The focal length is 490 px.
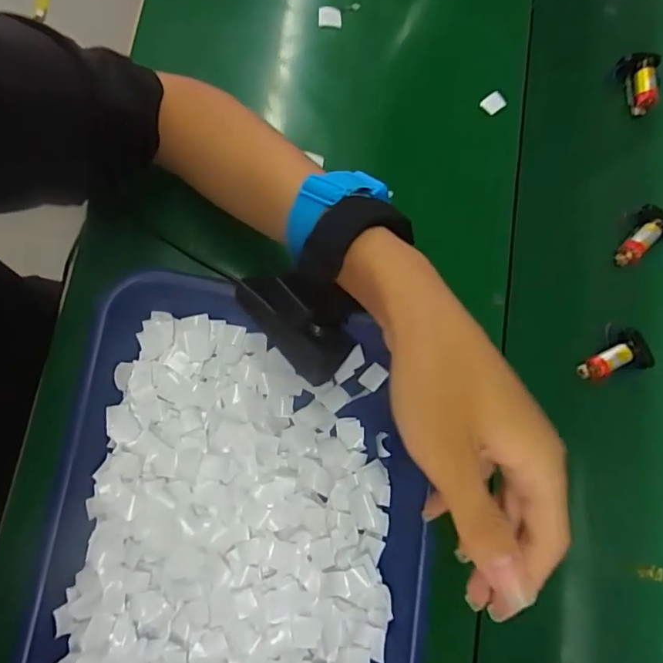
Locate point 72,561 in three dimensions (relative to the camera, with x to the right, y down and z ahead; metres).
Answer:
(-0.168, 0.149, 0.310)

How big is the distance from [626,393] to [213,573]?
0.47 metres

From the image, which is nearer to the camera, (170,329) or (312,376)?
(312,376)

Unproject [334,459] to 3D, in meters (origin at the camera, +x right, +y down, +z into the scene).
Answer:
(0.001, 0.093, 0.361)

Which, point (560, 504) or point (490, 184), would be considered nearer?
point (560, 504)

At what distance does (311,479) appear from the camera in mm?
355

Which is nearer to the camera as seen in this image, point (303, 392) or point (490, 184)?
point (303, 392)

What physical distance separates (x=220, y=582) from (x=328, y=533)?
0.259 feet

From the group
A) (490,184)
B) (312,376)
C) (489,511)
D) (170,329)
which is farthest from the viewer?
(490,184)

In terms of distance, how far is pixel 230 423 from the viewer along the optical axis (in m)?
0.35

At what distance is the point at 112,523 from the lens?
322 millimetres

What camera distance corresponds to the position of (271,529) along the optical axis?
33.9cm

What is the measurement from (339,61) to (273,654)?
0.48 meters

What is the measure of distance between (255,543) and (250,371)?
11.9cm

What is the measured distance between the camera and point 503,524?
0.687 ft

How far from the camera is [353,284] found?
25.0 cm

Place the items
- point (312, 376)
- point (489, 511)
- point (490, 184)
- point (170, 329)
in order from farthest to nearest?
point (490, 184)
point (170, 329)
point (312, 376)
point (489, 511)

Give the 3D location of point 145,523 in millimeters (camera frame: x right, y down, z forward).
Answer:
(-126, 130, 327)

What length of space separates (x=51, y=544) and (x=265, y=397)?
0.17 metres

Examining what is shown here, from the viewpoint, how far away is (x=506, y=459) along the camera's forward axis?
0.21 m

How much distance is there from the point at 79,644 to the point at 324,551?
0.17 meters

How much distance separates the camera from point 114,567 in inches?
12.58

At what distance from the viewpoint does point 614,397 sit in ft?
1.88
